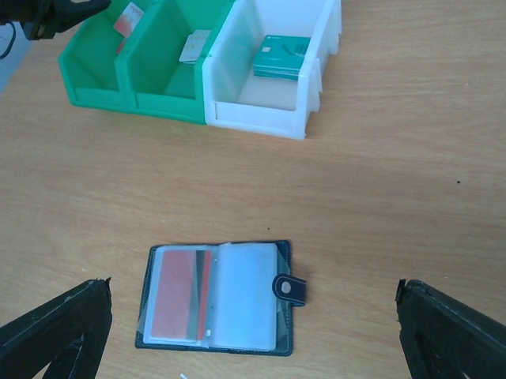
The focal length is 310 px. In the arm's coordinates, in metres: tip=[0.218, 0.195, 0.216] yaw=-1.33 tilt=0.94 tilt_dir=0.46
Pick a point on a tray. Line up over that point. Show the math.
Tray: pixel (261, 119)
Spot straight below the gripper: (321, 325)
Offset right in the picture ≈ -0.041 m
Offset up in the picture ≈ 0.203 m
Picture right, in the arm's axes = (cos(yaw), sin(yaw)) = (cos(-1.33), sin(-1.33)) = (0.238, -0.971)
Picture up, in the arm's axes = (-sin(yaw), cos(yaw)) = (0.971, 0.238)
Move = offset right × picture right + offset up × picture up = -0.041 × (0.238, -0.971) + 0.203 × (0.971, 0.238) = (0.187, 0.088) m
Goal = tip + move = (0.218, 0.195) + (0.187, 0.088) = (0.405, 0.283) m
Distance to move = √(0.187² + 0.088²) = 0.207 m
Lined up to begin with (within 0.02 m)? 0.207 ≥ 0.02, so no
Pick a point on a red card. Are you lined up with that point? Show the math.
Red card: pixel (177, 293)
Spot straight below the gripper: (321, 325)
Offset right in the picture ≈ -0.139 m
Offset up in the picture ≈ 0.031 m
Picture right, in the arm's axes = (cos(yaw), sin(yaw)) = (cos(-1.33), sin(-1.33)) = (0.238, -0.971)
Picture up, in the arm's axes = (-sin(yaw), cos(yaw)) = (0.971, 0.238)
Move = offset right × picture right + offset up × picture up = -0.139 × (0.238, -0.971) + 0.031 × (0.971, 0.238) = (-0.003, 0.142) m
Goal = tip + move = (0.218, 0.195) + (-0.003, 0.142) = (0.215, 0.337) m
Distance to move = √((-0.003)² + 0.142²) = 0.142 m
Lined up (within 0.02 m)? 0.142 ≥ 0.02, so no
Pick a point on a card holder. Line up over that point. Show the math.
Card holder: pixel (245, 295)
Spot straight below the gripper: (321, 325)
Offset right in the picture ≈ -0.067 m
Offset up in the picture ≈ 0.027 m
Picture right, in the arm's axes = (cos(yaw), sin(yaw)) = (cos(-1.33), sin(-1.33)) = (0.238, -0.971)
Picture up, in the arm's axes = (-sin(yaw), cos(yaw)) = (0.971, 0.238)
Move = offset right × picture right + offset up × picture up = -0.067 × (0.238, -0.971) + 0.027 × (0.971, 0.238) = (0.010, 0.071) m
Goal = tip + move = (0.218, 0.195) + (0.010, 0.071) = (0.228, 0.266) m
Distance to move = √(0.010² + 0.071²) = 0.072 m
Lined up to begin with (within 0.02 m)? 0.072 ≥ 0.02, so no
